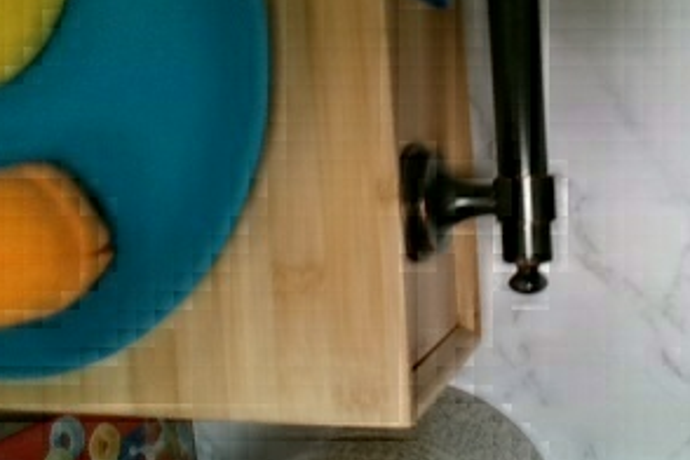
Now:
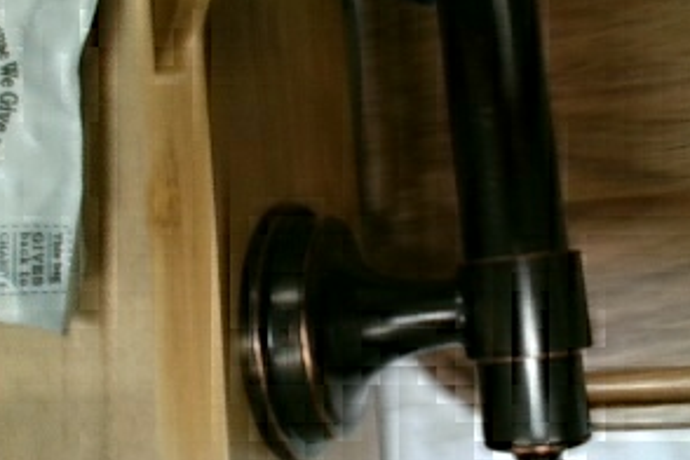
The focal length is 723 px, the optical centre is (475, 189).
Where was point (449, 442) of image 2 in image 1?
out of view
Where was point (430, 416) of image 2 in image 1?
out of view
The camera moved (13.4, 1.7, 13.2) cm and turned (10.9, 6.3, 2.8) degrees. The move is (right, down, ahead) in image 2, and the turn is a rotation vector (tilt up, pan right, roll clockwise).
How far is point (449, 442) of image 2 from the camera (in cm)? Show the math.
Match in image 1: out of view, so can't triangulate
Depth: about 22.5 cm
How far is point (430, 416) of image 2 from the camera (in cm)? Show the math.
Match in image 1: out of view, so can't triangulate
Depth: about 22.7 cm
